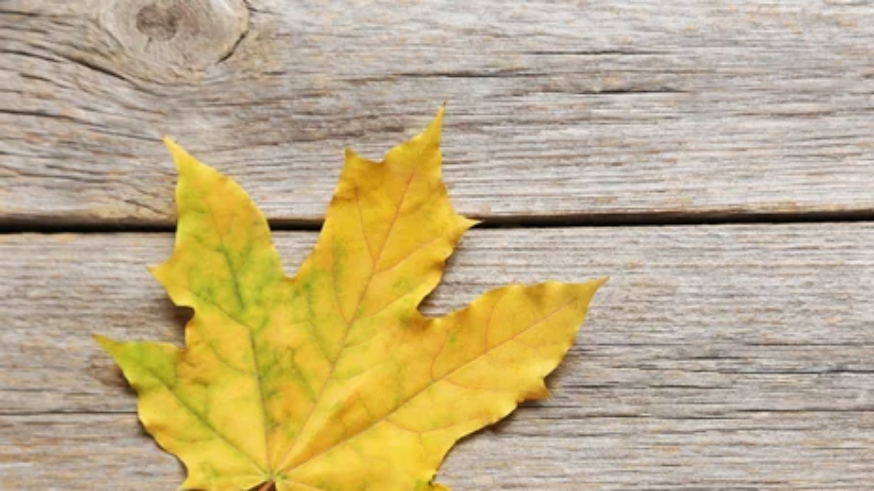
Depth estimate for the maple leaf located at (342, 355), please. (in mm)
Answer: around 372mm
